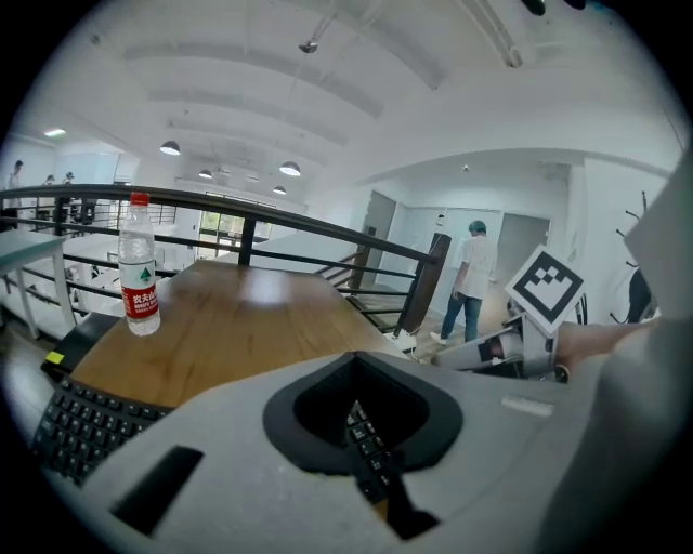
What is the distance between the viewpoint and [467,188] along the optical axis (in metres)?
2.72

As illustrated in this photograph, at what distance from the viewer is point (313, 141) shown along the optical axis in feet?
11.53

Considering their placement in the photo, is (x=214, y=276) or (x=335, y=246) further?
(x=335, y=246)

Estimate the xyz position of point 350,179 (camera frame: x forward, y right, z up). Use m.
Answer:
(3.274, -0.026, 2.068)

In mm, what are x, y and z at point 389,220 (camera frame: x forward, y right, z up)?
(4100, 987, 1403)

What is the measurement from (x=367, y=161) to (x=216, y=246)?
9.990 feet

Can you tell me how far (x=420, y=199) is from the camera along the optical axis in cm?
370.8

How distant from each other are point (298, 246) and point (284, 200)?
4602mm

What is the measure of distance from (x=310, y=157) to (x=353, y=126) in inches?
73.21

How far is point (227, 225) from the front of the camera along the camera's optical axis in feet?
16.07

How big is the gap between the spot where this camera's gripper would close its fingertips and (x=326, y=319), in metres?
0.33

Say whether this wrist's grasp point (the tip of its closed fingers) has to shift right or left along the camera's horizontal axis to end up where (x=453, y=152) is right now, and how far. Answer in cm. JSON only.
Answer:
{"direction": "right", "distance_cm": 109.6}

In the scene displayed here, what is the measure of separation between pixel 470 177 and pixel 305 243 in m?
3.33

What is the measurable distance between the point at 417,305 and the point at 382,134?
2.92 m

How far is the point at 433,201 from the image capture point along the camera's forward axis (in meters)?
3.43

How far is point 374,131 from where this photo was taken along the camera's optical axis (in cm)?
259.0

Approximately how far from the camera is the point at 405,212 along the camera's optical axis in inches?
165.19

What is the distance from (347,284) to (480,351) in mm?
2719

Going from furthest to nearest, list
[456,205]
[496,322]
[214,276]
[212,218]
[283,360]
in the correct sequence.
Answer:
[212,218], [456,205], [496,322], [214,276], [283,360]

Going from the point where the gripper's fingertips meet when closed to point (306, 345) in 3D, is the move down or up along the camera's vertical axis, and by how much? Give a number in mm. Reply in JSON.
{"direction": "down", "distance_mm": 89}

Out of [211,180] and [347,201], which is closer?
[347,201]

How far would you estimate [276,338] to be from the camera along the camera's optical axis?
0.30 meters

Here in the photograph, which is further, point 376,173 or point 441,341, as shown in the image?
point 376,173

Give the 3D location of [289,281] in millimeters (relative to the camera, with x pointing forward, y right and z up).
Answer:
(632, -248, -33)

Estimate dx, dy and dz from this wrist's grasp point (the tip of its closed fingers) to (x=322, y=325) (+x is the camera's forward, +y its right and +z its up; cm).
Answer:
(28.3, -8.1, -7.5)

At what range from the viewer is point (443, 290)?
329.9cm

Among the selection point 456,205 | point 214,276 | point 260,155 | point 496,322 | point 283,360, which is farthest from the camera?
point 260,155
